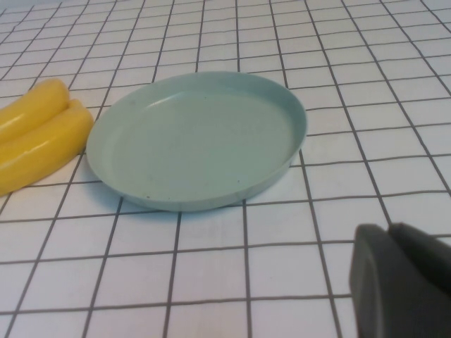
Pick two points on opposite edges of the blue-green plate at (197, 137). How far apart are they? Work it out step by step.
Actual span ≈ 18.8 cm
Edges: (89, 163), (306, 120)
Apparent span = √((306 − 89)² + (163 − 120)²) = 221 px
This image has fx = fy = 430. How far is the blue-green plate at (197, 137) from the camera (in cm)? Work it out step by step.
Distance = focal length × actual span ÷ apparent span = 430 × 18.8 ÷ 221 = 36.6 cm
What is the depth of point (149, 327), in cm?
25.3
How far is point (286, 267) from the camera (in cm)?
27.4
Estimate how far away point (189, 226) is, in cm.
31.1
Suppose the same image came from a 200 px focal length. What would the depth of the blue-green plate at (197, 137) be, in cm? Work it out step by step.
Distance = focal length × actual span ÷ apparent span = 200 × 18.8 ÷ 221 = 17.0 cm
